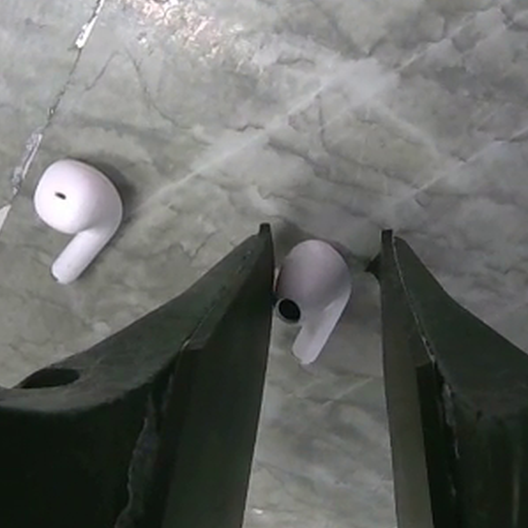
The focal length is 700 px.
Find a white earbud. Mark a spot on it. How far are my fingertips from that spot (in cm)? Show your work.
Where the fingertips would meet: pixel (323, 253), depth ≈ 14.9 cm
White earbud: pixel (78, 202), depth ≈ 14.4 cm
Ahead = object depth - fingertip depth = 14.4 - 14.9 = -0.5 cm
Right of the fingertips ≈ -5.1 cm
Down from the fingertips ≈ -1.1 cm
Straight-line distance = √(ahead² + right² + down²) = √((-0.5)² + (-5.1)² + (-1.1)²) = 5.2 cm
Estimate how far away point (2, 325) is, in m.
0.17
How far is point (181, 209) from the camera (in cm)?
15.5
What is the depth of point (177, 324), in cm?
9.5
